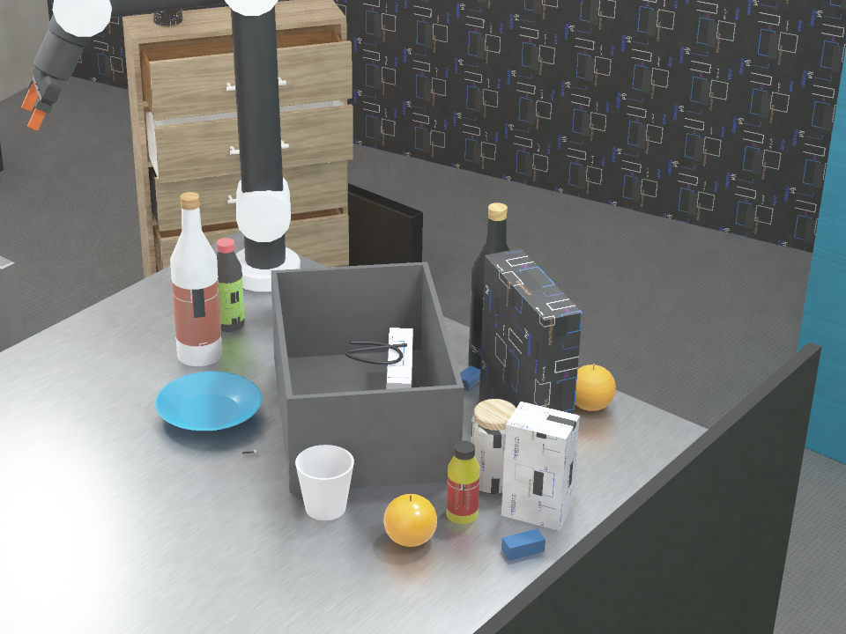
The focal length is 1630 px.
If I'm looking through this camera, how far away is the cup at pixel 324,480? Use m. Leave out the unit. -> 2.34
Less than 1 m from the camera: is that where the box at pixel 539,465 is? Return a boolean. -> False
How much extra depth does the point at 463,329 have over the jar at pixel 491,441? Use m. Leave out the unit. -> 0.46
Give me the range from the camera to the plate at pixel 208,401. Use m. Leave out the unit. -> 2.65
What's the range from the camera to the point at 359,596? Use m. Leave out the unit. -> 2.25
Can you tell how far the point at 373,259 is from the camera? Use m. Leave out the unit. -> 4.65
